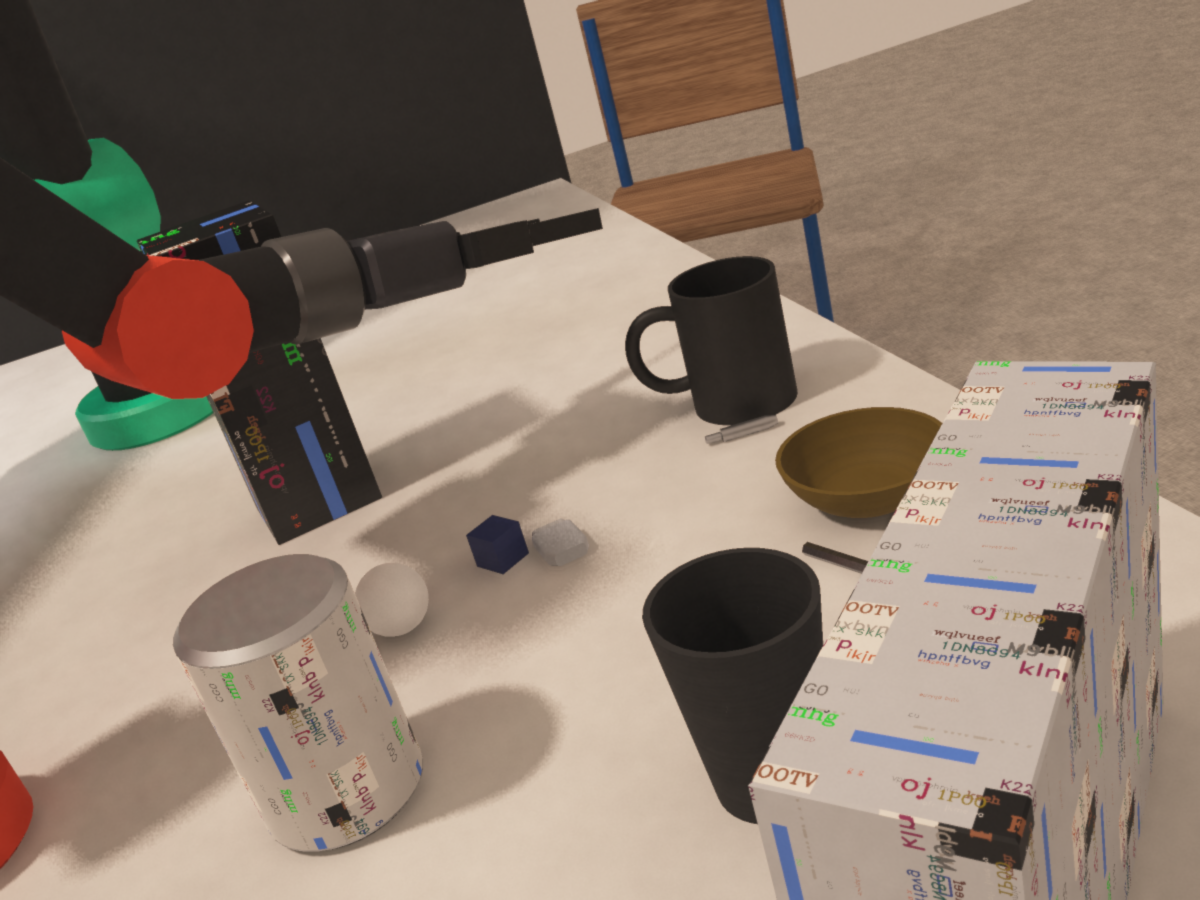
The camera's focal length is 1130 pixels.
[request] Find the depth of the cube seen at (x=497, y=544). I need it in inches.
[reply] 25.2
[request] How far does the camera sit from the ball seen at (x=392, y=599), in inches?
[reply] 23.4
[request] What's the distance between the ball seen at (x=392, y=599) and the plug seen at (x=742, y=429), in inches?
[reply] 9.9
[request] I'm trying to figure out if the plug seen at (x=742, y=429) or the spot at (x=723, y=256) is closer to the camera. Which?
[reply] plug seen at (x=742, y=429)
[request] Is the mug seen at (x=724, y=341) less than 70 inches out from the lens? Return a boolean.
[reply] True
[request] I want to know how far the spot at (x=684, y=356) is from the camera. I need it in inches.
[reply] 29.2
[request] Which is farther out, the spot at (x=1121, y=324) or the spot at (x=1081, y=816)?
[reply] spot at (x=1121, y=324)
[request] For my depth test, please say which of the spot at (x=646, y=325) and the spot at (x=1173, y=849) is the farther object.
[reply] spot at (x=646, y=325)
